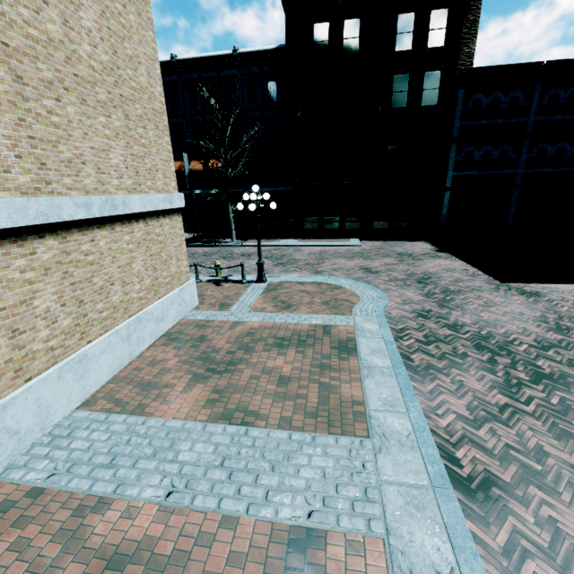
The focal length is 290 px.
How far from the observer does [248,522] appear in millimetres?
3203

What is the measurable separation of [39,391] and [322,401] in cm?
448

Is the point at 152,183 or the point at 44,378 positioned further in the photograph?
the point at 152,183

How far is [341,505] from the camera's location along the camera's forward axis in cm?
332

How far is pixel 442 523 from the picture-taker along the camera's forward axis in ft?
10.2

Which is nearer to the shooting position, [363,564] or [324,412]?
[363,564]

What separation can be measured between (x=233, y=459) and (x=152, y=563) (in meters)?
1.29

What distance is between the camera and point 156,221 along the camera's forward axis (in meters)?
7.41

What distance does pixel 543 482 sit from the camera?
12.0 ft

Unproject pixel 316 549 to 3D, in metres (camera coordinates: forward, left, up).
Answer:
(2.95, -0.30, -2.70)

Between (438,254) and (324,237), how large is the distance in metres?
8.04

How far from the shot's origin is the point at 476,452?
4.09 metres

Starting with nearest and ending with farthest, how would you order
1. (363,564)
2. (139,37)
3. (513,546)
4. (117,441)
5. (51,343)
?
1. (363,564)
2. (513,546)
3. (117,441)
4. (51,343)
5. (139,37)

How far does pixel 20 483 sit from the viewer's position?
3.70 meters

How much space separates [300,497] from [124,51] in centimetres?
884

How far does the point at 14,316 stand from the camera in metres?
4.14

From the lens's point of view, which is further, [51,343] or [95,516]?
[51,343]

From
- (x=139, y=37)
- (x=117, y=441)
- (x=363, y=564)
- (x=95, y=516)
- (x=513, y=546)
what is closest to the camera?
(x=363, y=564)

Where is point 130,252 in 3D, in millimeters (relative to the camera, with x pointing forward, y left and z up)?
(6477, 3532, 779)

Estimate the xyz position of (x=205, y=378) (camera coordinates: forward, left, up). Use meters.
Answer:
(5.73, 1.62, -1.82)

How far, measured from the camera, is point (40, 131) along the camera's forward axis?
14.6ft

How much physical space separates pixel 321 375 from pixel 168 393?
9.60 ft

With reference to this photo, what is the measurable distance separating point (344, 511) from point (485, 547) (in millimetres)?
1463
